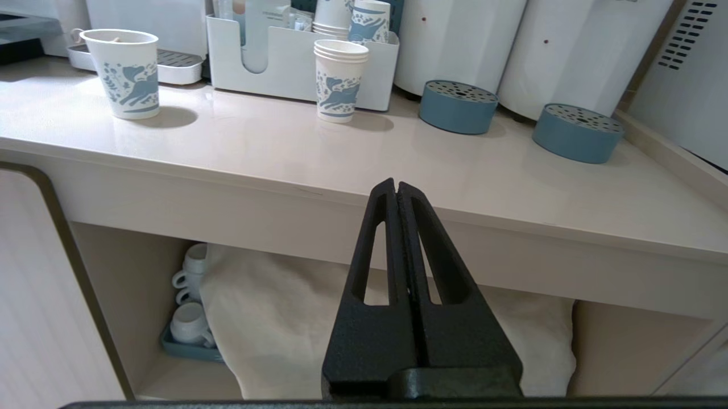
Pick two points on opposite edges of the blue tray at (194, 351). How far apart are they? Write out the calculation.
Physical span: about 11.4 cm
Endpoints: (160, 335), (214, 361)
Span in pixels = sqrt((214 - 160)^2 + (361 - 335)^2) = 60 px
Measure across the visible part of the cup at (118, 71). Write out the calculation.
Physical span: about 10.6 cm
Endpoints: (118, 30), (119, 118)
Span in pixels = sqrt((119 - 118)^2 + (118 - 30)^2) = 88 px
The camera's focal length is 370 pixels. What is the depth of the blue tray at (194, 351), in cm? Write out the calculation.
Distance = focal length * physical span / span in pixels = 370 * 11.4 / 60 = 70.3 cm
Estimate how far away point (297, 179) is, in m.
0.383
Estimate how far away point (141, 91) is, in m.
0.431
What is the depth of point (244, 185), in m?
0.383
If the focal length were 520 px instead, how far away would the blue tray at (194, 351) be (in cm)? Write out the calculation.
Distance = focal length * physical span / span in pixels = 520 * 11.4 / 60 = 98.8 cm
